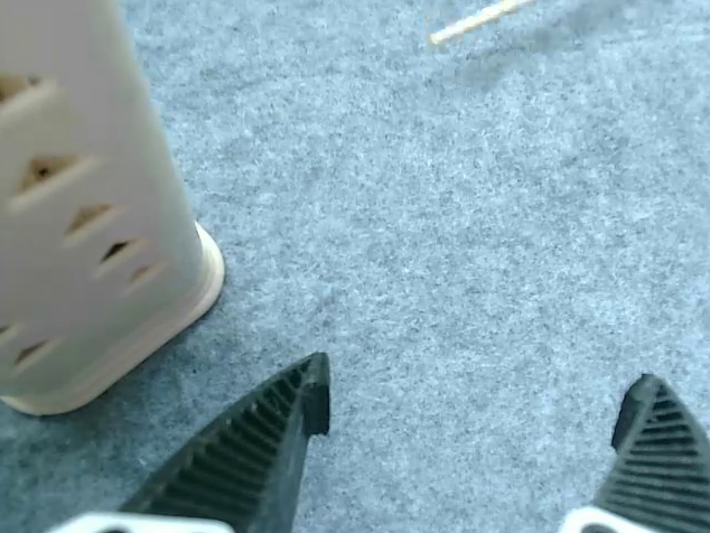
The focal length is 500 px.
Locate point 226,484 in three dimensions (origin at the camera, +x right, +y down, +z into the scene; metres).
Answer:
(-0.021, 0.036, 0.085)

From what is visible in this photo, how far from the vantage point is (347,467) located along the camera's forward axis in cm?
15.2

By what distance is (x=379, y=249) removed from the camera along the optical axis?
173 mm

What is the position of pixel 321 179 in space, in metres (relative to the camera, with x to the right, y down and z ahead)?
(-0.012, -0.031, 0.178)

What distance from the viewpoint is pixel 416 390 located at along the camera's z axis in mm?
161

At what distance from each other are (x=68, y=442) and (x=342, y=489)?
0.261 feet

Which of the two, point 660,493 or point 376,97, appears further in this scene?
point 376,97

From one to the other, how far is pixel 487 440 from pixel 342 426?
0.152ft

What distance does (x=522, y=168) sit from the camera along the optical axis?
18.8 centimetres

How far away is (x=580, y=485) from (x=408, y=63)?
15.8 cm

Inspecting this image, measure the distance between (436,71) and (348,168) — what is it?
5.3 cm

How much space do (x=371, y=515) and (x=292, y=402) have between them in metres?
0.062

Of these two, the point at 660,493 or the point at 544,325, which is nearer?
the point at 660,493

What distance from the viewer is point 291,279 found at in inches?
6.58

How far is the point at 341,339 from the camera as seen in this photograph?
16.3 centimetres

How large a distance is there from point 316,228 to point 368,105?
0.171 feet

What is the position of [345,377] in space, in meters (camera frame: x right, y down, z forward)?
(-0.003, 0.035, 0.160)

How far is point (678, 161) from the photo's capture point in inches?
7.60

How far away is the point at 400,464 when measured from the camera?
154 millimetres

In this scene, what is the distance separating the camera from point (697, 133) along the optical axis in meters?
0.198

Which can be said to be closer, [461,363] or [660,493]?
[660,493]
